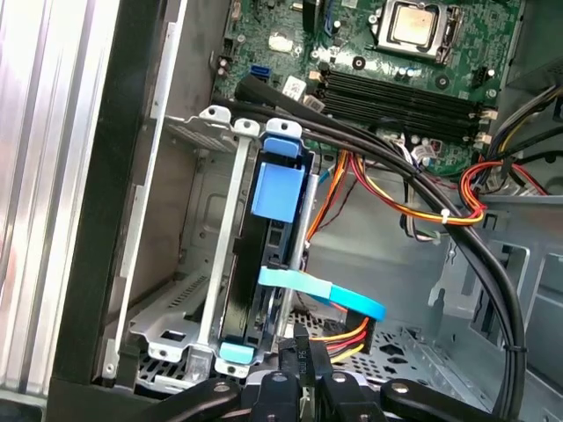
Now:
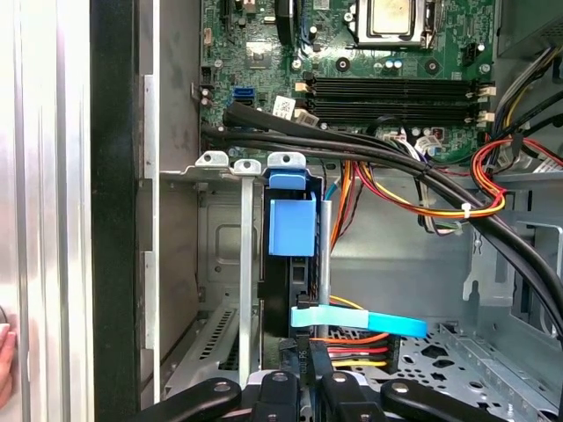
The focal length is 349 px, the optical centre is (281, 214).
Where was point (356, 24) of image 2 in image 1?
[379, 27]
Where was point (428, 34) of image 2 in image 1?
[444, 50]
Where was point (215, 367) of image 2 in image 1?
[181, 317]
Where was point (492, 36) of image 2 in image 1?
[503, 64]
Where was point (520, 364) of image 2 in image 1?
[468, 374]
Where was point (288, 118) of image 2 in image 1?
[296, 98]
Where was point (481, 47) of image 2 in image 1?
[491, 73]
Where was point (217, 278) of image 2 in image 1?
[200, 243]
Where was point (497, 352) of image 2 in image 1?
[450, 361]
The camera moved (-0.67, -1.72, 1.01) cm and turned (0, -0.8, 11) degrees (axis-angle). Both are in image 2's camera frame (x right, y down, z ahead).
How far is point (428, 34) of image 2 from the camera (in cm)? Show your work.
In image 1: (444, 50)
Lens distortion: small
Corrected for the turn = (444, 50) rotated by (0, 0.8, -11) degrees = (415, 20)
Disparity in y = 20 - 34 = -14 px
Pixels from centre = 20 - 214 = -194 px
Depth = (focal length * move down - pixels from centre * move ahead) / disparity = (349 * (-1.72) - (-194) * 1.01) / (-14) = (-600.28 - (-195.94)) / (-14) = -404.34 / (-14) = 28.9 cm
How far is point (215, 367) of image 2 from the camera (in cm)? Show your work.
In image 1: (181, 317)
Lens distortion: small
Corrected for the turn = (181, 317) rotated by (0, 0.8, -11) degrees = (208, 333)
Disparity in y = 333 - 367 = -34 px
Pixels from centre = 333 - 214 = 119 px
Depth = (focal length * move down - pixels from centre * move ahead) / disparity = (349 * (-1.72) - 119 * 1.01) / (-34) = (-600.28 - 120.19) / (-34) = -720.47 / (-34) = 21.2 cm
